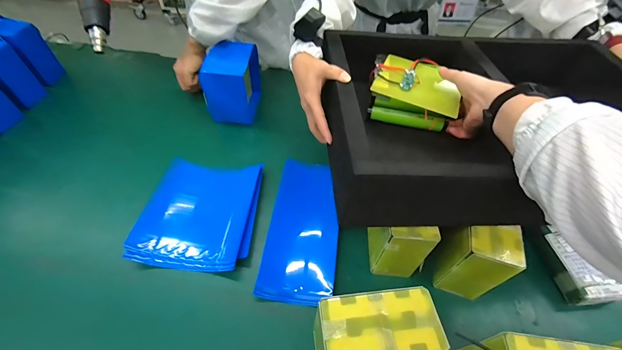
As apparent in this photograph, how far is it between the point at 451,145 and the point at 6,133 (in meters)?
1.022

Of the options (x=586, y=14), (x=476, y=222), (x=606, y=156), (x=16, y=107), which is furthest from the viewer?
(x=16, y=107)

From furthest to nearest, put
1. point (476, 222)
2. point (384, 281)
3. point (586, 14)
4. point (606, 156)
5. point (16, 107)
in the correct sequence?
1. point (16, 107)
2. point (586, 14)
3. point (384, 281)
4. point (476, 222)
5. point (606, 156)

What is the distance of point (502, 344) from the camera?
33.4cm

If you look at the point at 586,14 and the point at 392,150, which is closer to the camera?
the point at 392,150

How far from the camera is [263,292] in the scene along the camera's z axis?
1.560 ft

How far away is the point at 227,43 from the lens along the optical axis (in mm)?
702

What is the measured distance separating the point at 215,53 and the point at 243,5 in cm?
12.6

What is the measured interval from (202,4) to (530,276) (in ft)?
2.843

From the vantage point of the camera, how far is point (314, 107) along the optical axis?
46.9cm

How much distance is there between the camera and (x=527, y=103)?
33.6cm

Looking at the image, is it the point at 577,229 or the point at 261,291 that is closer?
the point at 577,229

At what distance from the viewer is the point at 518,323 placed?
18.71 inches

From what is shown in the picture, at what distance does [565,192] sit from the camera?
25.1cm

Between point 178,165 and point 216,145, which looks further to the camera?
point 216,145

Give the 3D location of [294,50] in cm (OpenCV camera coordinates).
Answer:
(-2.8, -21.3, 49.2)

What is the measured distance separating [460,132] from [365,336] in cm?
36.4

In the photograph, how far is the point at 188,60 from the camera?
0.735m

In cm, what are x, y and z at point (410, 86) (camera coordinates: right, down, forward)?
(16.7, -14.8, 48.2)

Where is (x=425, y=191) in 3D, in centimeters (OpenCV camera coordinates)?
(13.9, 2.0, 34.8)

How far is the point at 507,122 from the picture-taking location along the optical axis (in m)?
0.350

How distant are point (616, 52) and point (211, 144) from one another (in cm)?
89.1

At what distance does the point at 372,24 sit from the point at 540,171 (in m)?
0.823
